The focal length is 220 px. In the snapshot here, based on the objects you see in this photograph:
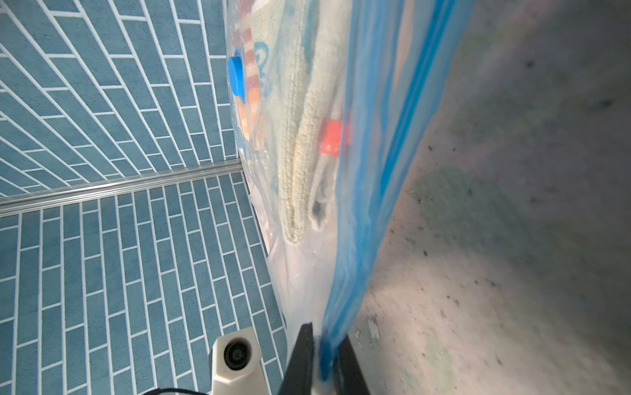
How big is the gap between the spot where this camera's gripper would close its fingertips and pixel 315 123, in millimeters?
102

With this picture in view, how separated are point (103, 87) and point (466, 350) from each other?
666mm

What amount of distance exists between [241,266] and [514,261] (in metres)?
0.705

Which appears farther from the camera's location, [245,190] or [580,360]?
[245,190]

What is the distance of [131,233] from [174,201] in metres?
0.135

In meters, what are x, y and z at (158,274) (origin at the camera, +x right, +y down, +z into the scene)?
(-0.445, 0.179, 0.616)

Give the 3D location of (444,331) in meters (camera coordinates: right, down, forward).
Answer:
(0.062, 0.059, 0.110)

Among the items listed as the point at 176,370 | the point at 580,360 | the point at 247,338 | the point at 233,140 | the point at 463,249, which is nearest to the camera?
the point at 580,360

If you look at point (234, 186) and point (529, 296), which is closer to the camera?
point (529, 296)

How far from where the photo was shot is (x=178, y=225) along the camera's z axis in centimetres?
67.4

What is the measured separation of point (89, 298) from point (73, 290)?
4.2 centimetres

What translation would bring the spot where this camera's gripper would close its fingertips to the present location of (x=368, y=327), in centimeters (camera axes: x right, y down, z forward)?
(4.1, 4.3, 8.8)

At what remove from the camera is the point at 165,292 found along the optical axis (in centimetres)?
60.6

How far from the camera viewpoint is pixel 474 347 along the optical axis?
0.097m

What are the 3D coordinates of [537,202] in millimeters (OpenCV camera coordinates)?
(65, -1, 66)

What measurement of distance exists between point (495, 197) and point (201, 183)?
2.635ft

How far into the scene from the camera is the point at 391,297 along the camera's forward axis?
14.5cm

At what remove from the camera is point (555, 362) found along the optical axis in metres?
0.071

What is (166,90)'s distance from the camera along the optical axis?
1.621ft

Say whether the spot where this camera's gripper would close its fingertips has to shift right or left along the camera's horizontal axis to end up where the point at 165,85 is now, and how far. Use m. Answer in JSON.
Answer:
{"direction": "left", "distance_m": 0.336}

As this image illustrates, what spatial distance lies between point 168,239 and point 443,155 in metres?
0.758

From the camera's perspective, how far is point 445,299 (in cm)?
10.5

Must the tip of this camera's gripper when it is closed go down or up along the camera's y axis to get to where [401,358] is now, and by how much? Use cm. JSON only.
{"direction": "down", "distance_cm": 4.6}

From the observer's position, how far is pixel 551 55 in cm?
5.7

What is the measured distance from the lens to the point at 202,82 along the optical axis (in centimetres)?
51.1

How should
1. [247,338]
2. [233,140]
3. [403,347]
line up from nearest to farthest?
[403,347], [247,338], [233,140]

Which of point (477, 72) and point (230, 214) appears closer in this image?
point (477, 72)
